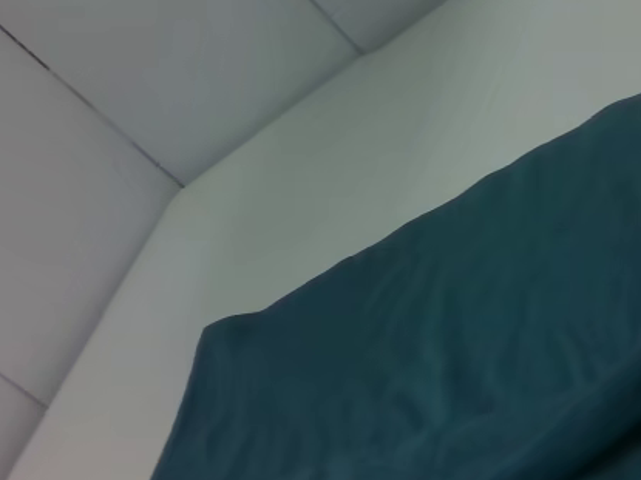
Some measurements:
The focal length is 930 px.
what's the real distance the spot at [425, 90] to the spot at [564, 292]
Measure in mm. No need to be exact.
roughly 418 millimetres
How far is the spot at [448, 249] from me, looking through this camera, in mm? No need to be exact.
roughly 619 millimetres
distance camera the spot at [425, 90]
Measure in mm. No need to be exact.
roughly 871 millimetres
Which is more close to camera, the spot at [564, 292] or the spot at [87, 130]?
the spot at [564, 292]
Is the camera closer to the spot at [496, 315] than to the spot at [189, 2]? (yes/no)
yes
